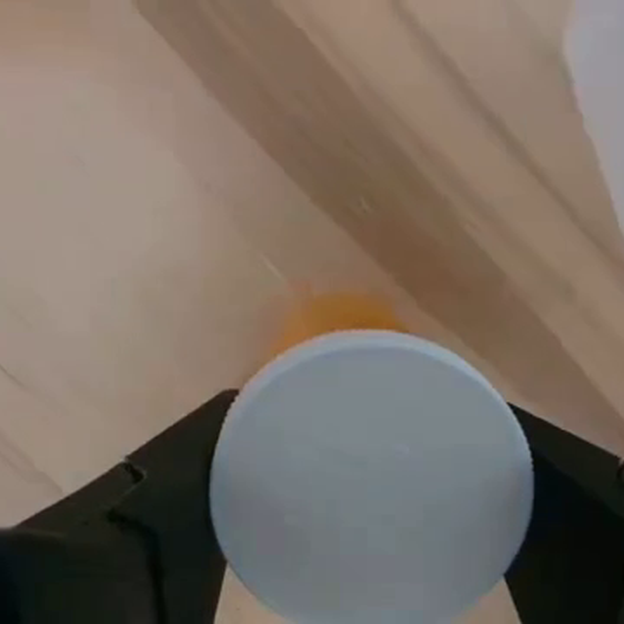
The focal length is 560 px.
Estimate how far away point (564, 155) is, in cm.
15.1
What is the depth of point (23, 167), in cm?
15.0
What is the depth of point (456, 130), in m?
0.15
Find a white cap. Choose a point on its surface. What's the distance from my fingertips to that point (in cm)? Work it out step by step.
Where the fingertips would meet: at (364, 413), depth ≈ 10.9 cm
White cap: at (371, 465), depth ≈ 7.4 cm
Forward = object depth − fingertip depth = 7.4 − 10.9 = -3.5 cm
Right of the fingertips ≈ -0.2 cm
Down from the fingertips ≈ 0.1 cm
Total distance = √(forward² + right² + down²) = √((-3.5)² + (-0.2)² + 0.1²) = 3.5 cm
